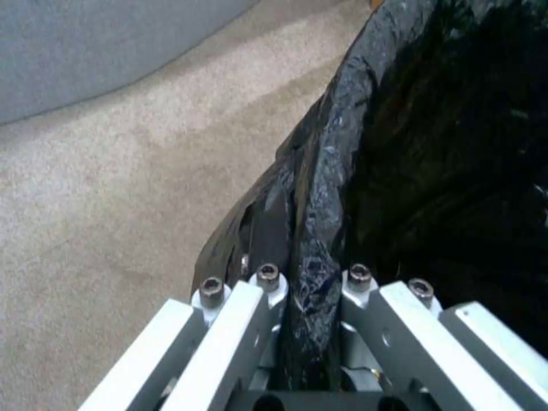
**Depth-wise, which is further back, the point at column 121, row 68 or the point at column 17, row 93? Reply in plain English.**
The point at column 121, row 68 is further away.

**How far does the point at column 115, row 355 lie from the point of view of this shot in cm? Reply in plain English.**
About 35.0cm.

**Which of these two is further from the camera: the point at column 205, row 58, the point at column 56, row 164? Reply in plain English.**
The point at column 205, row 58 is the farther one.

**Please determine whether the point at column 255, row 148 is closer to the camera than the point at column 130, row 325. (Y/N)**
N

**What's the straight distance from the point at column 205, row 58 over to the point at column 56, row 164 in cm? Reply in plain English.**
I'd say 30.7cm.

